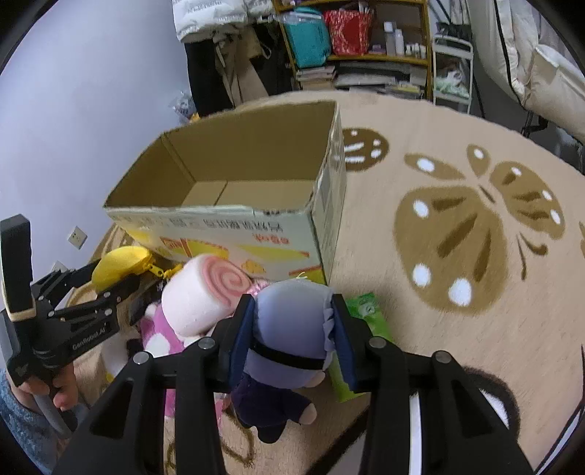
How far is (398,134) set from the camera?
31.0 cm

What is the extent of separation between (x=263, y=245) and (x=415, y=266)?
0.143 meters

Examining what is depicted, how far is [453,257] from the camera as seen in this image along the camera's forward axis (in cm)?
18.4

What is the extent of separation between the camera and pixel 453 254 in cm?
18.6

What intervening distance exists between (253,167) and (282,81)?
106.6 cm

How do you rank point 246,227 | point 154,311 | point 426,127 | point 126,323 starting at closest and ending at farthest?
point 246,227
point 154,311
point 126,323
point 426,127

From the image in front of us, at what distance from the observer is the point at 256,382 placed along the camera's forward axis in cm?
10.3

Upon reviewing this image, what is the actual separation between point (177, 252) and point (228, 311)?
0.116 metres

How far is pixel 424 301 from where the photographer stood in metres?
0.171

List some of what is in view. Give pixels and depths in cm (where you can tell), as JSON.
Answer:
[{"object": "box", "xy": [238, 227], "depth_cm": 14.1}, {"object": "yellow plush", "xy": [117, 265], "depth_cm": 18.2}, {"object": "purple-haired doll", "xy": [289, 329], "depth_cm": 10.2}, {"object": "green packet", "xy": [369, 318]}]

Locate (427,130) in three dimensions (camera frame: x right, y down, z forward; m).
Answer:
(0.234, -0.187, 0.309)

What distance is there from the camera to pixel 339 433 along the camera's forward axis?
124 millimetres

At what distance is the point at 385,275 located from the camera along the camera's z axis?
19.5 cm

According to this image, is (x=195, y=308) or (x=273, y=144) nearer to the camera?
(x=195, y=308)

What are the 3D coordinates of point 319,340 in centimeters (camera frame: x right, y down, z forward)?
(1.3, 5.0, 10.2)

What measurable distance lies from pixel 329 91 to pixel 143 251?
543 millimetres

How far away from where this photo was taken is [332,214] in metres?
0.181

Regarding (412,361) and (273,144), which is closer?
(412,361)
